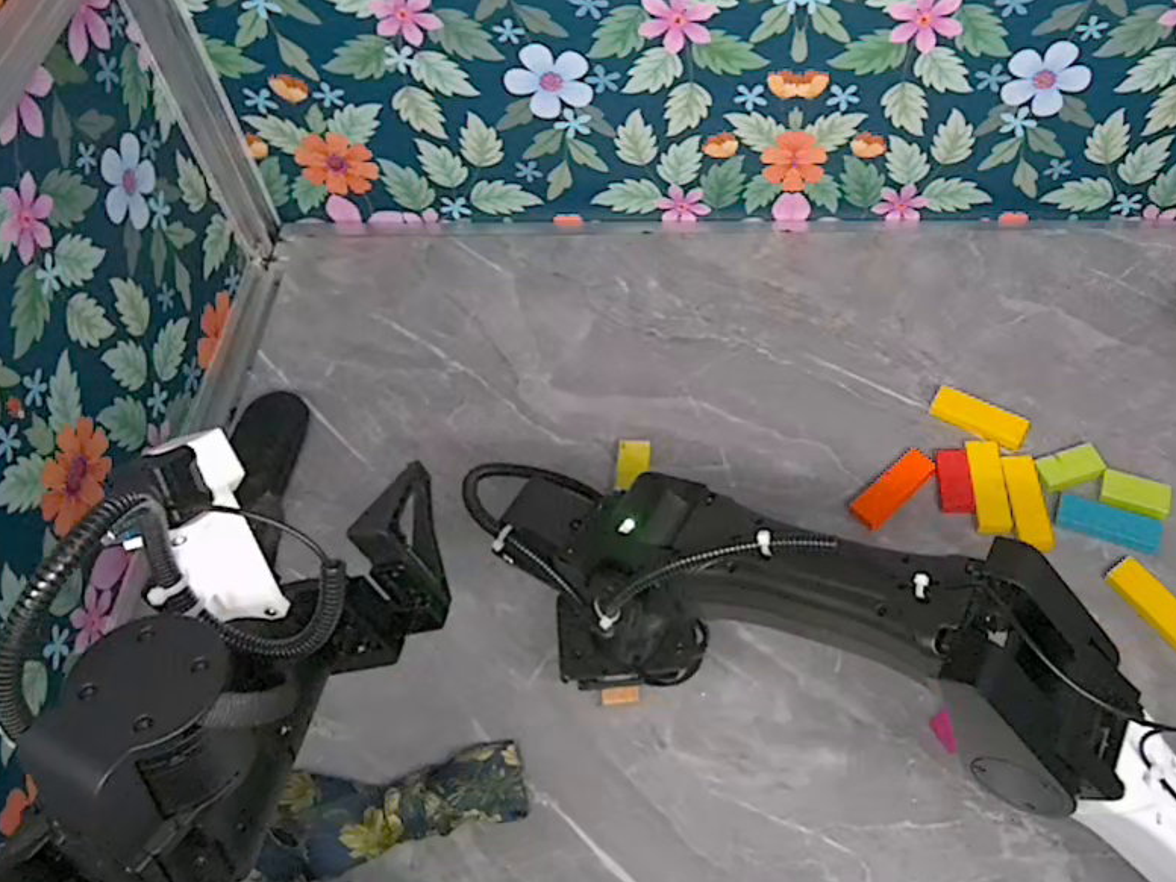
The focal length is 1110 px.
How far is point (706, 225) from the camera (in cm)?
126.5
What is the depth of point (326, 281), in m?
1.19
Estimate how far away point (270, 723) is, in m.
0.48
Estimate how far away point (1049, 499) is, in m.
1.00
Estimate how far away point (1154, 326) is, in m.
1.15
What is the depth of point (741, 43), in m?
1.09
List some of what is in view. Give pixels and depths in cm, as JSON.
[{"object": "floral fabric pouch", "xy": [320, 826], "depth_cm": 79.8}]
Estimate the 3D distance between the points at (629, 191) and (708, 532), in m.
0.64
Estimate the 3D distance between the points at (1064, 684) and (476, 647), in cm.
53.0
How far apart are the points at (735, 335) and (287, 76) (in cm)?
51.7
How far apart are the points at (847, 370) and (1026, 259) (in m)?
0.26
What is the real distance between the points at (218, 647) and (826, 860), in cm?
54.9
